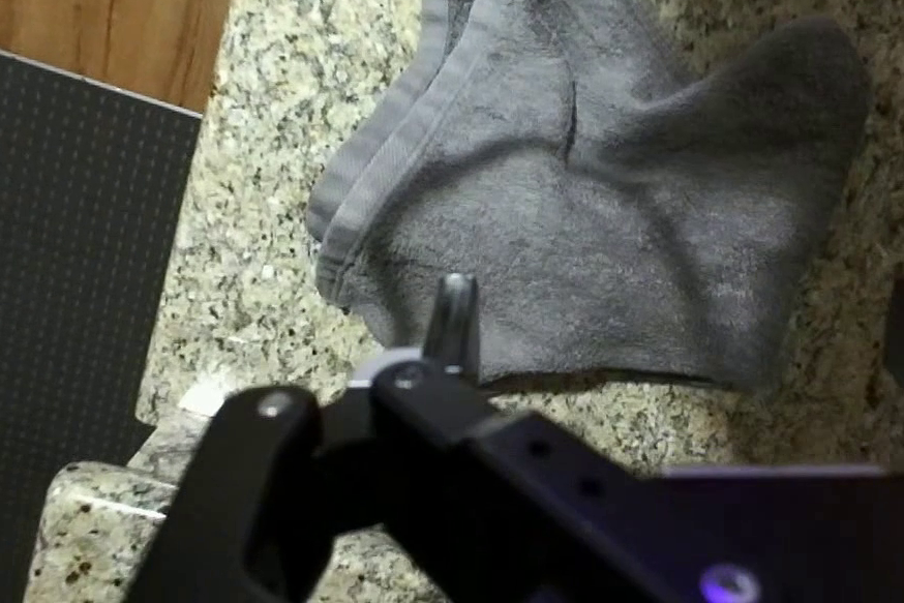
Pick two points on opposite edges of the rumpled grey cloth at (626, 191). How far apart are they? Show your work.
Physical size ≈ 30.8 cm
Endpoints: (389, 87), (805, 270)
Size in pixels = √((805 − 389)² + (270 − 87)²) = 454 px
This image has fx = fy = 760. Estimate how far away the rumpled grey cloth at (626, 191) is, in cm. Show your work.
Distance from the camera = focal length × physical size ÷ size in pixels = 760 × 30.8 ÷ 454 = 51.6 cm
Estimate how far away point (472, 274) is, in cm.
52.1
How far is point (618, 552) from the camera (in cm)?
7.3
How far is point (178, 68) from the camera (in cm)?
133.1
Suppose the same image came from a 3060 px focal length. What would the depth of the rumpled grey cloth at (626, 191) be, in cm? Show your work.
Distance from the camera = focal length × physical size ÷ size in pixels = 3060 × 30.8 ÷ 454 = 207.6 cm
